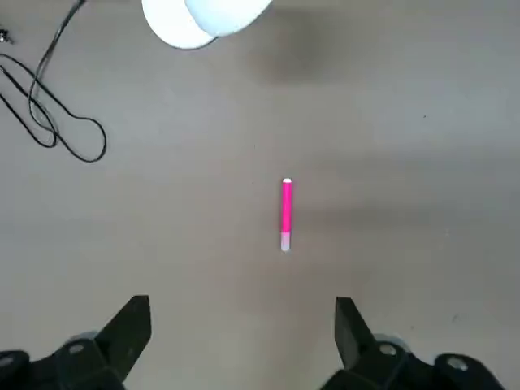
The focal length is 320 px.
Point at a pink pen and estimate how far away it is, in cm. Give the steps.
Pixel: (286, 213)
Edges: (285, 251), (287, 178)
Span in pixels = √((287 − 285)² + (251 − 178)²) = 73 px
Physical span ≈ 13.5 cm
Depth = focal length × physical span / span in pixels = 320 × 13.5 / 73 = 59.2 cm
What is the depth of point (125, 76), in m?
0.53
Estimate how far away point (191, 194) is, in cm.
57.2
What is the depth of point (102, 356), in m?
0.10
